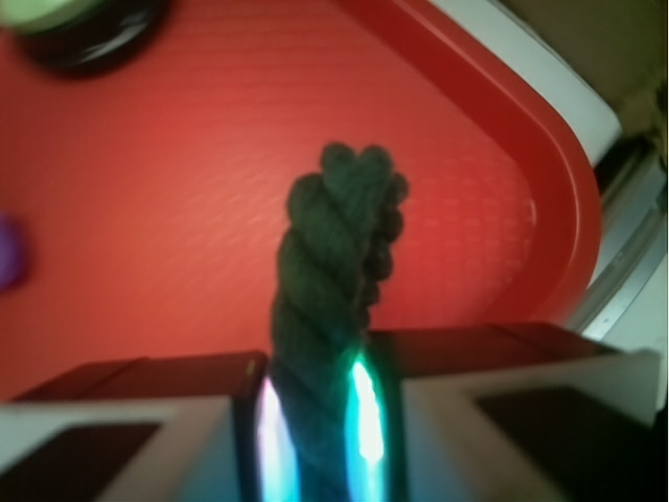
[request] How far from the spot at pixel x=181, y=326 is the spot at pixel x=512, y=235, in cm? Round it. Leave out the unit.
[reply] 14
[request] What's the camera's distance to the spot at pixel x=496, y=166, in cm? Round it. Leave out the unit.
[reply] 14
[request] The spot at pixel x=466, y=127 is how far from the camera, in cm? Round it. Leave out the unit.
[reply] 15
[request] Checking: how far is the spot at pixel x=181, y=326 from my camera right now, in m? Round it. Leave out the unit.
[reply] 0.14
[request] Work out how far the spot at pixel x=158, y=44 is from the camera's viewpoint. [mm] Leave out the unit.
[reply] 149
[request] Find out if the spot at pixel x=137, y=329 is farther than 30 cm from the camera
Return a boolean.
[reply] false
